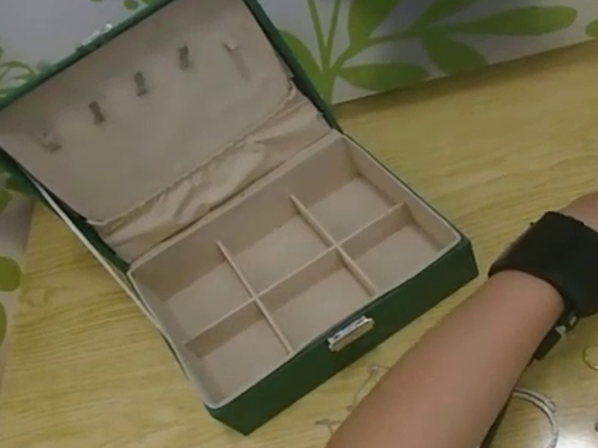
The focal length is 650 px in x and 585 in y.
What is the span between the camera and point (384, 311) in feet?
1.493

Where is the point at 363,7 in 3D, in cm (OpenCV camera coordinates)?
(5.6, -19.6, 54.6)

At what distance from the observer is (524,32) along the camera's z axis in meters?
0.565

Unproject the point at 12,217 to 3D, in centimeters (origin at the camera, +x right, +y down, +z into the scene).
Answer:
(-28.4, -0.5, 69.5)

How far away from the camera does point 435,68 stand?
60.1cm

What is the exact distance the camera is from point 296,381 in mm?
461

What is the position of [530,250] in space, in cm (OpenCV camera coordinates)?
(14.0, 1.8, 37.4)

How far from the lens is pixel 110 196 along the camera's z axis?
0.543 m

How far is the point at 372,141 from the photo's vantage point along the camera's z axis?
61.6 centimetres

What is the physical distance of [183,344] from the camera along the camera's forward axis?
0.529 metres

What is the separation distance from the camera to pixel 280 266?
563mm

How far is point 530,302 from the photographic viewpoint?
1.153 ft

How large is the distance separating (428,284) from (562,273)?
119 millimetres
